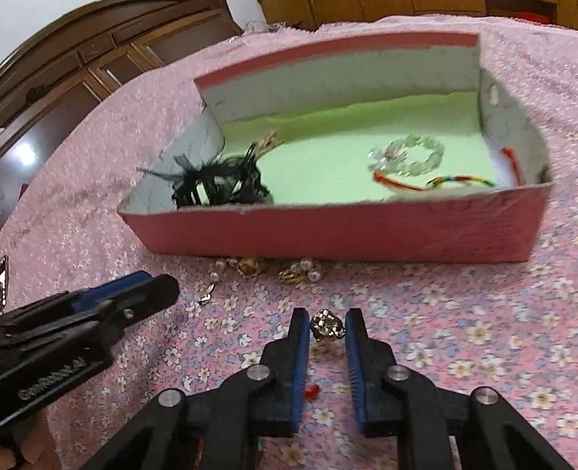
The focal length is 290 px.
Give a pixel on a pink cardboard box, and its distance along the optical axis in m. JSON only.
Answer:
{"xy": [372, 232], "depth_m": 0.128}

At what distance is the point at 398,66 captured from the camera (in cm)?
20.0

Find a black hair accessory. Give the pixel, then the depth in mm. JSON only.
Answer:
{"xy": [224, 182], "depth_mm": 197}

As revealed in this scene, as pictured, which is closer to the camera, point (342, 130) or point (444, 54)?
point (444, 54)

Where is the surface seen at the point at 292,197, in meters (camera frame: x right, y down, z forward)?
(0.002, -0.027, 0.209)

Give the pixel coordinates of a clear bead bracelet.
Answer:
(413, 156)

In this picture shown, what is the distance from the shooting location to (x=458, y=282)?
0.12m

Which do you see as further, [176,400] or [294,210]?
[294,210]

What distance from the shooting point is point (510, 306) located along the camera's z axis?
0.10m

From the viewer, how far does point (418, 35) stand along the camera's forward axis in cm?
17.2

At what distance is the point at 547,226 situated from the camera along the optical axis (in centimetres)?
11.7

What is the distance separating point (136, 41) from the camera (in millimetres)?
967

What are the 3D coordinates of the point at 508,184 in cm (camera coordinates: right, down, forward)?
(14.0, -3.4, 14.8)

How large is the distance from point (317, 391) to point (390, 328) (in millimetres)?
44

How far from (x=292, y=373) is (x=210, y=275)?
0.402 ft

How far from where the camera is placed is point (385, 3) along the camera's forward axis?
146.7cm

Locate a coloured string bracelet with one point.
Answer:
[458,182]

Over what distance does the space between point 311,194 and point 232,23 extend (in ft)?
5.88

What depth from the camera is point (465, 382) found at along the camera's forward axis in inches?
3.66

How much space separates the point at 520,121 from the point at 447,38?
89mm

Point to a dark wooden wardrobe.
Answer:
[86,70]

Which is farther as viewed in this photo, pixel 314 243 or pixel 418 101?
pixel 418 101
